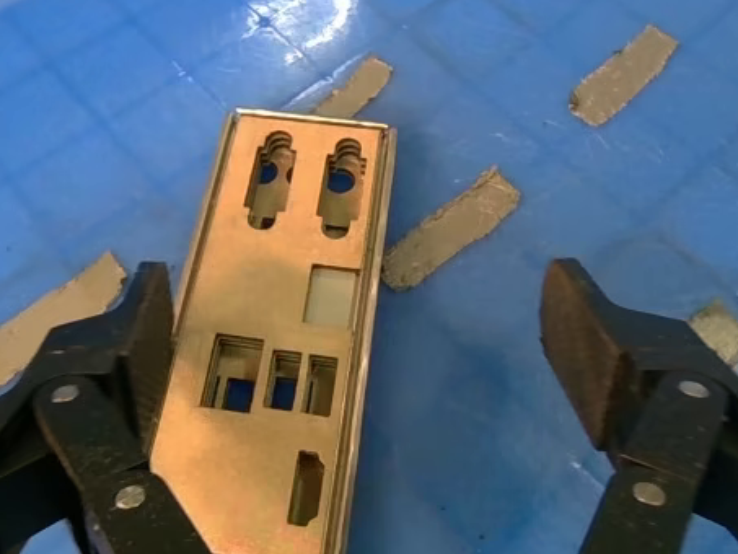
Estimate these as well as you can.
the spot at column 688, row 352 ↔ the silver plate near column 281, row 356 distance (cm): 8.1
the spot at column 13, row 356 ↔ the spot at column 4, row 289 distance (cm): 1.9
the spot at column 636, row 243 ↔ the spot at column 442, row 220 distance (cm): 5.0
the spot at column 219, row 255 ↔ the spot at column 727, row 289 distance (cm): 12.6
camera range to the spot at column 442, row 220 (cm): 18.9
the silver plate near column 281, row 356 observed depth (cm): 15.9
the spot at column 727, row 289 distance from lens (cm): 18.4
